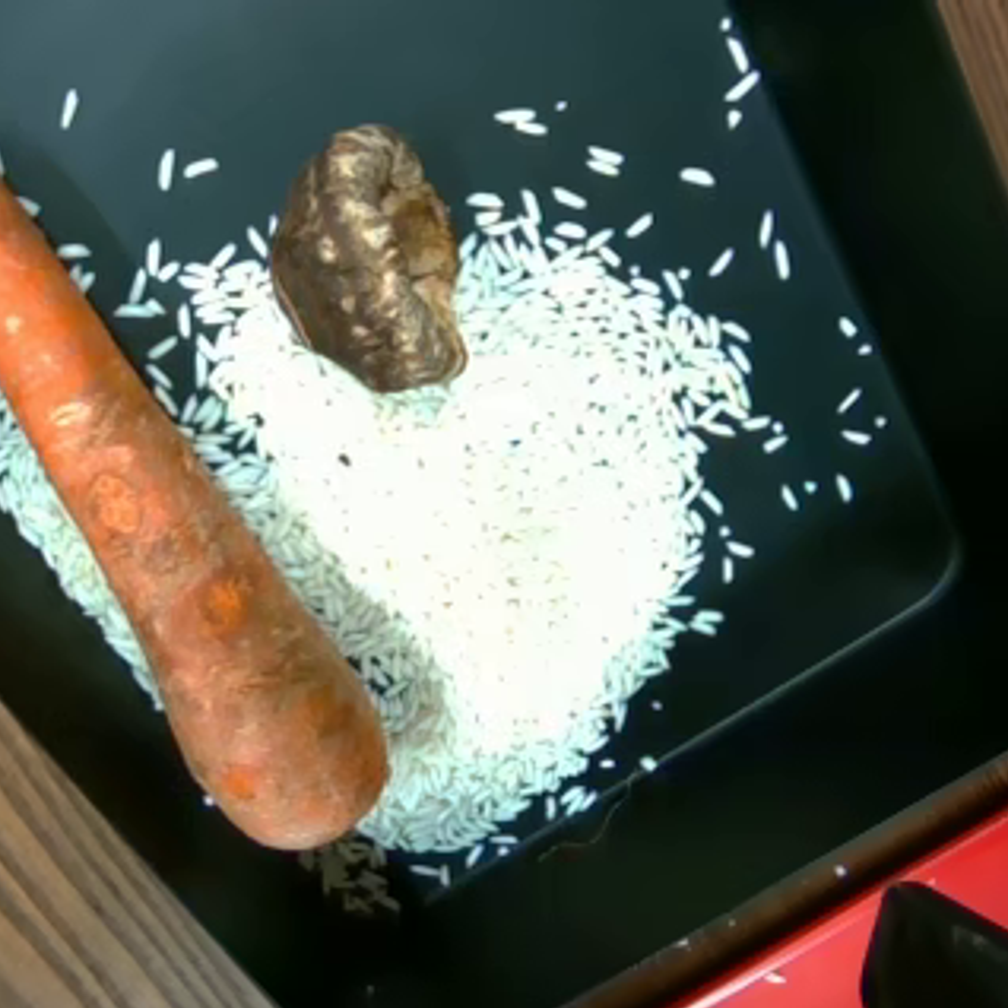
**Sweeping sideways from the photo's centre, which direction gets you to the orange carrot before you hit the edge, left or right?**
left

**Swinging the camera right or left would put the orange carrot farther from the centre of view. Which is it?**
right

